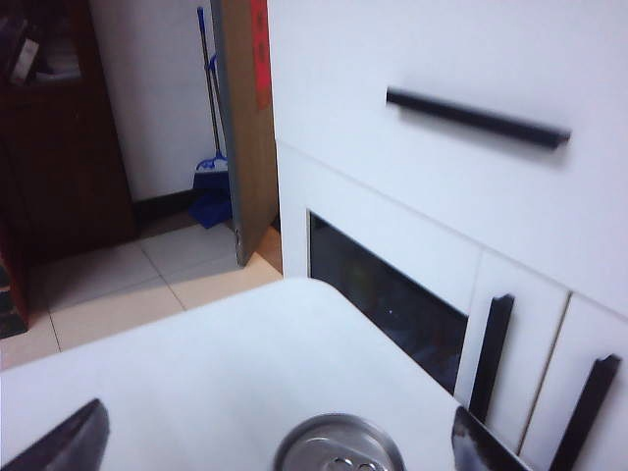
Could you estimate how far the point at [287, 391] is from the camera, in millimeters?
366
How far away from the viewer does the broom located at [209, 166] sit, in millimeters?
2298
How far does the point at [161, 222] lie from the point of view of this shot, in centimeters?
226.4
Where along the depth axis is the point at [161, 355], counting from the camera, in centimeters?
40.2
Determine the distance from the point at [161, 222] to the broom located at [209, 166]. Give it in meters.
0.374
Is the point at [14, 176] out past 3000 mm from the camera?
no
